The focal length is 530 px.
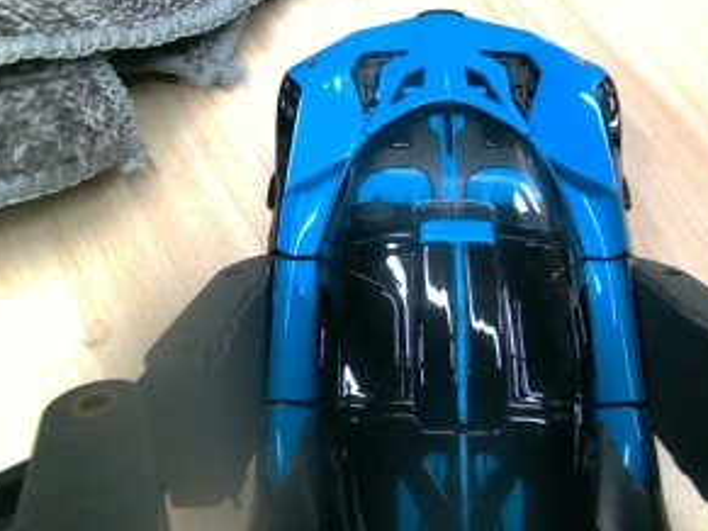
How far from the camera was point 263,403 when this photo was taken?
80mm

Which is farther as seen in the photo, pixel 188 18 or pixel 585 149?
pixel 188 18

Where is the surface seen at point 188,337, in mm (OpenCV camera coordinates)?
(-20, 9, 68)

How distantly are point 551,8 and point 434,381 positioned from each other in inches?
4.52

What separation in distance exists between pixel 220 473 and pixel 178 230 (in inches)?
2.71

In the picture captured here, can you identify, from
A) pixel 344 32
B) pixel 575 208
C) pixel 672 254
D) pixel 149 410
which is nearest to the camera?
pixel 149 410

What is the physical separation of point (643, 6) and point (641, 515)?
0.420 ft

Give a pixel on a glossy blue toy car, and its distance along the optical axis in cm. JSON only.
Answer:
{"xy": [456, 286], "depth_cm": 7.1}

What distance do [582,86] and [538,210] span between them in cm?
2.6

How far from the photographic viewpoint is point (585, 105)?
0.283 ft

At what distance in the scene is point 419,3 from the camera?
0.457ft

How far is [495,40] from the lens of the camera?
94 millimetres

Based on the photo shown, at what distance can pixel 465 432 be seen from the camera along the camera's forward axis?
0.223 ft

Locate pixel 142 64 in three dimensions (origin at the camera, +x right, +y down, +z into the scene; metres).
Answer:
(-0.051, -0.048, 0.131)

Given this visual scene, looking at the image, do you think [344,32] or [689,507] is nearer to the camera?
[689,507]

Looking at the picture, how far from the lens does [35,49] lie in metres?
0.105

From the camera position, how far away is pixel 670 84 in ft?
0.413

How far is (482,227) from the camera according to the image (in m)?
0.074
